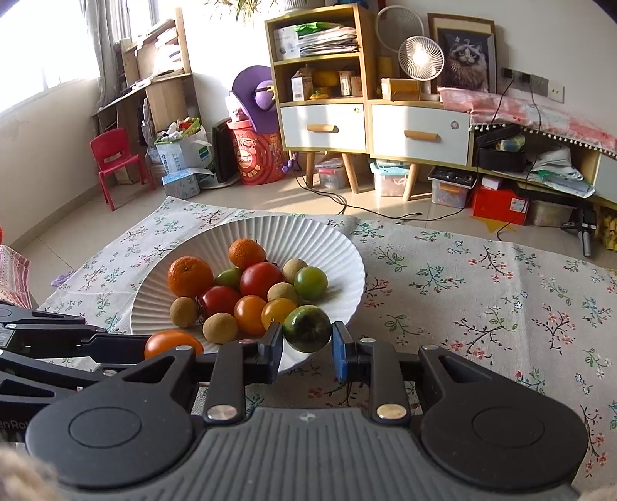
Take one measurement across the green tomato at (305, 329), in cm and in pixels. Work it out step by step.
Actual size ≈ 2.4 cm
Edge pixels: (288, 344), (326, 314)
Size in the image = sqrt((326 - 288)^2 + (344 - 314)^2) = 48 px
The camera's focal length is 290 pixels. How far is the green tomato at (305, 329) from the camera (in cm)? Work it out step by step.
Distance from the camera = focal length * actual size / size in the image = 290 * 2.4 / 48 = 14.5 cm
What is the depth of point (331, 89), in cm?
106.5
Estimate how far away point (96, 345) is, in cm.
12.9
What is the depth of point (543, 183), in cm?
71.0
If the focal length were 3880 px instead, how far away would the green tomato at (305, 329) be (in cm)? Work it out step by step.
Distance from the camera = focal length * actual size / size in the image = 3880 * 2.4 / 48 = 194.0 cm
